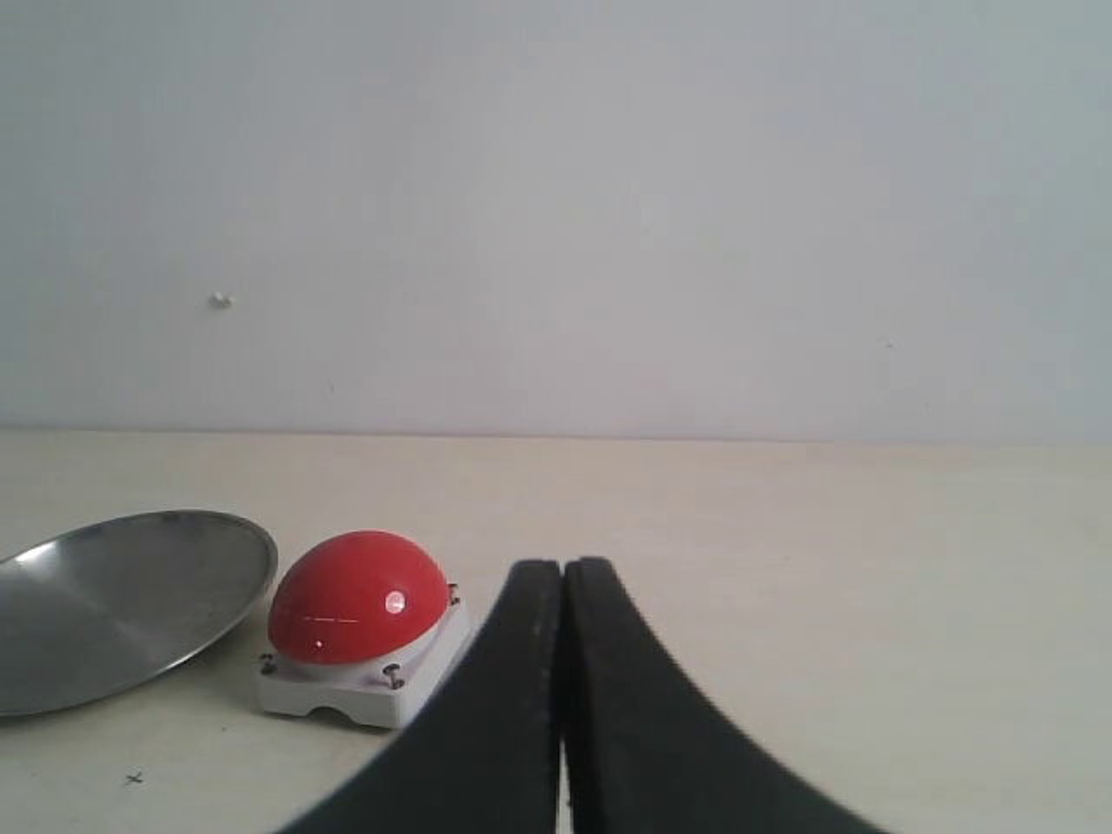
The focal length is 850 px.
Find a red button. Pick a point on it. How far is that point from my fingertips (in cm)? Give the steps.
Where the fingertips would meet: at (564, 624), depth ≈ 12.0 cm
Red button: at (365, 591), depth ≈ 42.3 cm
Forward = object depth - fingertip depth = 42.3 - 12.0 = 30.3 cm
Right of the fingertips ≈ -9.4 cm
Down from the fingertips ≈ 6.9 cm
Distance = sqrt(forward^2 + right^2 + down^2) = sqrt(30.3^2 + (-9.4)^2 + 6.9^2) = 32.5 cm
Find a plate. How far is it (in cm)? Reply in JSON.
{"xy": [117, 600], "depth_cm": 53.8}
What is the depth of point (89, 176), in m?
0.72
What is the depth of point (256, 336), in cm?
75.1
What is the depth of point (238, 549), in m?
0.56
